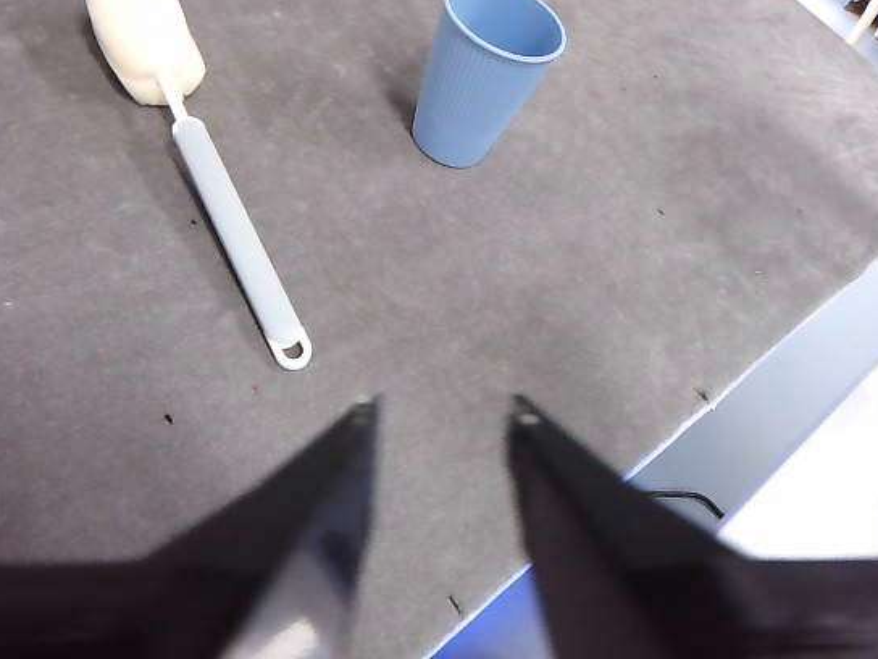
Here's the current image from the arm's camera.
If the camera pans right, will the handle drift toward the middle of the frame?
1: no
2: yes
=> 1: no
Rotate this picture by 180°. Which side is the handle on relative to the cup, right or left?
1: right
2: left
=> 1: right
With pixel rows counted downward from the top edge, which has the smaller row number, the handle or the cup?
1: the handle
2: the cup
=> 2: the cup
